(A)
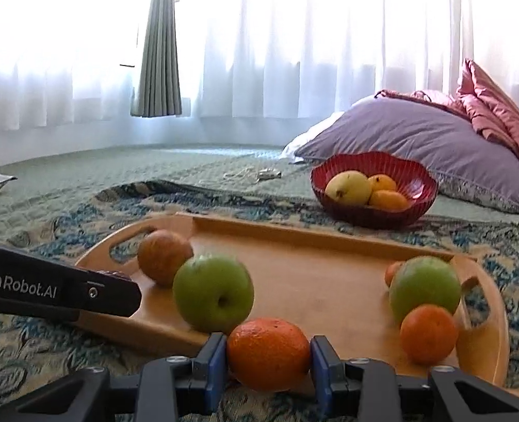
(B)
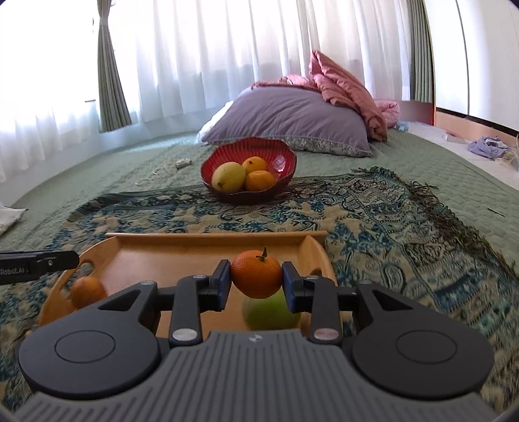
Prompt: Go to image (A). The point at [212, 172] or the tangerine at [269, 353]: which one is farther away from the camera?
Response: That's the point at [212, 172].

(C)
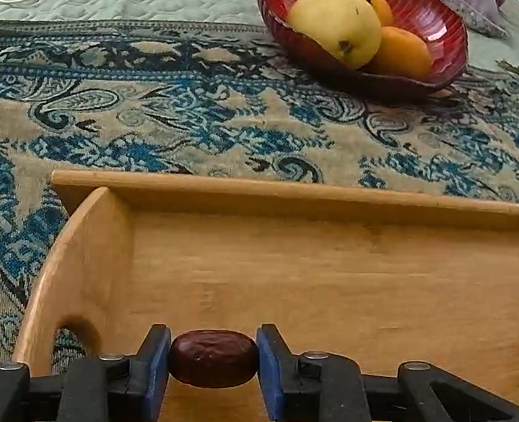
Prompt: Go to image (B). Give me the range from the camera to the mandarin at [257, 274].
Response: I'd estimate 5 inches.

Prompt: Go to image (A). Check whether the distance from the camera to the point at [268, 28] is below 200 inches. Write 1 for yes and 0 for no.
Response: 1

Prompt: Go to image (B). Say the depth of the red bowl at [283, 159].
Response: Close to 22 inches.

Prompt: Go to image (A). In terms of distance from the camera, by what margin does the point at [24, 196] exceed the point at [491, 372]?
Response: by 21 inches

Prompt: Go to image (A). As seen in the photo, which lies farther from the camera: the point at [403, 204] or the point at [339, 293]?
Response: My answer is the point at [403, 204].

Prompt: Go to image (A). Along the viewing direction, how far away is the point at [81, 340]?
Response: 10 inches from the camera.

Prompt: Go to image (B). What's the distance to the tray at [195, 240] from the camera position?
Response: Around 14 inches.

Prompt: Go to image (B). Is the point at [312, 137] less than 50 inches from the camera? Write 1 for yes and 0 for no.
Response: 1

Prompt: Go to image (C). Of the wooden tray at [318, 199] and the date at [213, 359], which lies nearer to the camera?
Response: The date is nearer the lens.

